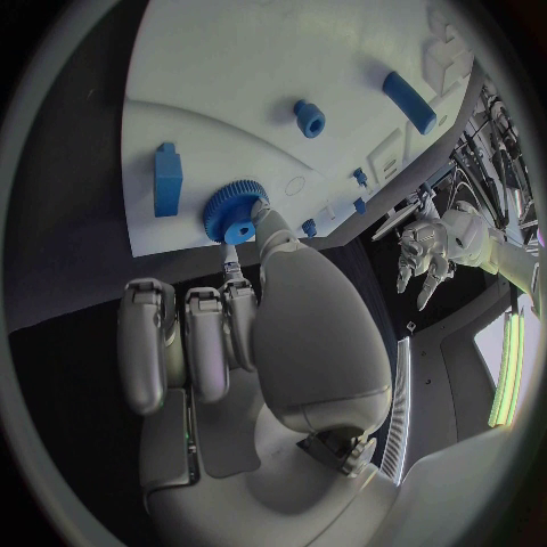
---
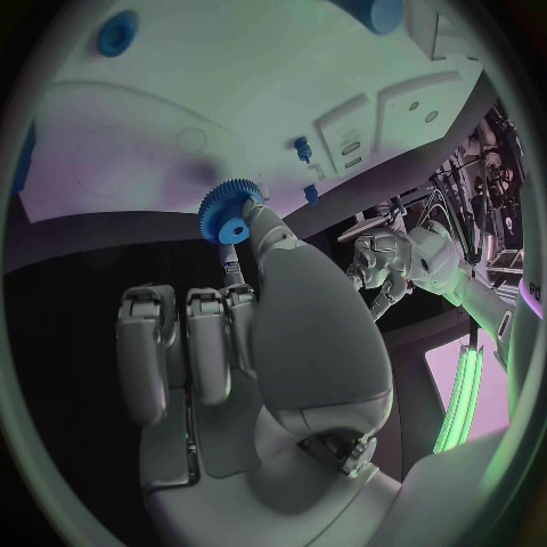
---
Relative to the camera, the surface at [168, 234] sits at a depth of 21cm.
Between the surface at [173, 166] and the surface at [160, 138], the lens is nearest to the surface at [160, 138].
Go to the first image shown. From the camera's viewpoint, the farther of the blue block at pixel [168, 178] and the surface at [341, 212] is the surface at [341, 212].
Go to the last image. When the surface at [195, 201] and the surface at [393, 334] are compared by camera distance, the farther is the surface at [393, 334].
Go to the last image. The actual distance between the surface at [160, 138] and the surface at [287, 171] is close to 15cm.
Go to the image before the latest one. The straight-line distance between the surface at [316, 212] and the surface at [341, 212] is 9cm.
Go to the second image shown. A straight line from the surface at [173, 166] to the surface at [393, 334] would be 309cm long.
